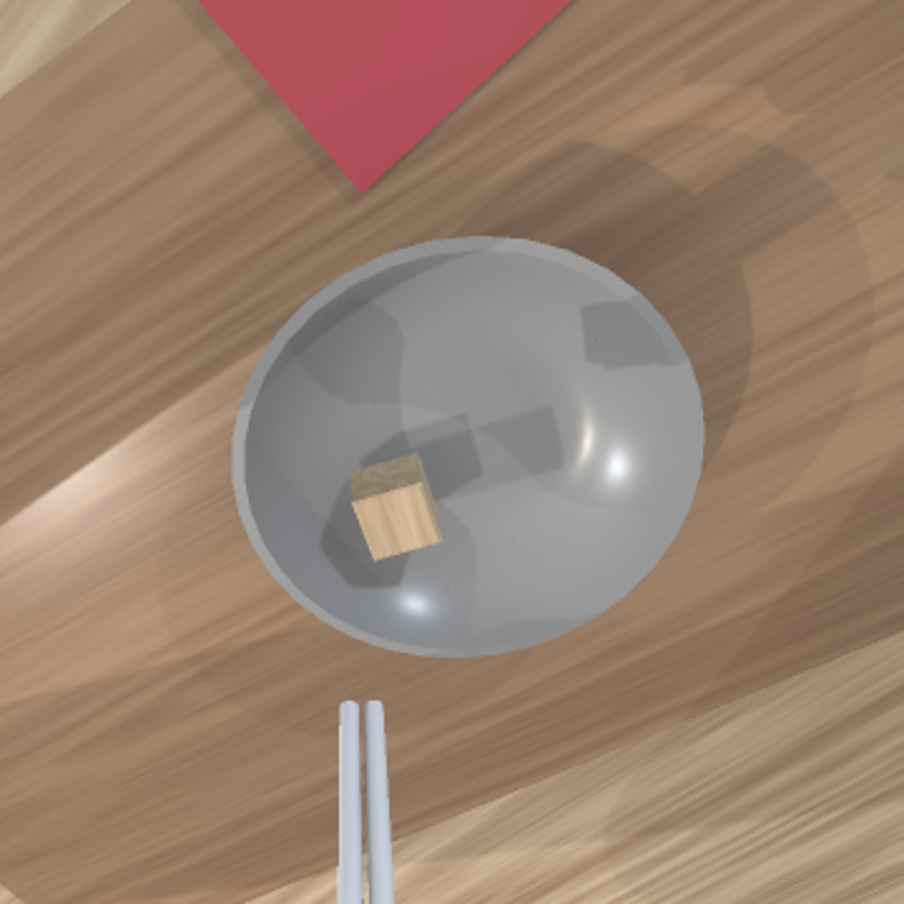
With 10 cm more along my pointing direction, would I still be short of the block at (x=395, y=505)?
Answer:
No.
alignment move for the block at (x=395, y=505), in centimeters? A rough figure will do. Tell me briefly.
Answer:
Just 1 cm to the right and 0 cm up.
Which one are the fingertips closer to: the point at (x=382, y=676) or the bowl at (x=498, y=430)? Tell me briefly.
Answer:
Closer one's the bowl at (x=498, y=430).
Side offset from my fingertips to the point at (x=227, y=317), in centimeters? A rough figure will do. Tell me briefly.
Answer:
It comes to 3 cm to the left.
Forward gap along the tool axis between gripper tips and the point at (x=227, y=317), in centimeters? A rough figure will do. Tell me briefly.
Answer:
Close to 10 cm.
